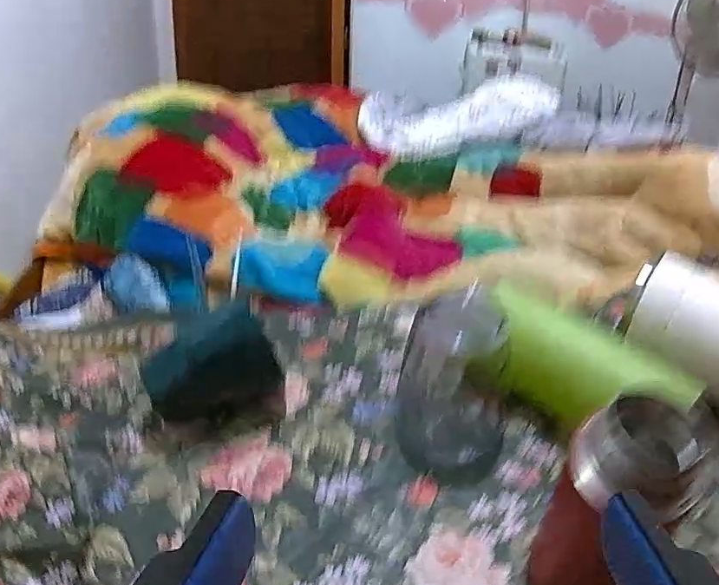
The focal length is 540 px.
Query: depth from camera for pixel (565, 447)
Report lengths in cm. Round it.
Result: 32 cm
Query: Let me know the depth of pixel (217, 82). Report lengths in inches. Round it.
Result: 107 in
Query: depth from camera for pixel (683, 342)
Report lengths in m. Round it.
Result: 0.32 m
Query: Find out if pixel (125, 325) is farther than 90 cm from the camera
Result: no
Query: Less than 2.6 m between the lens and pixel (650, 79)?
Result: yes
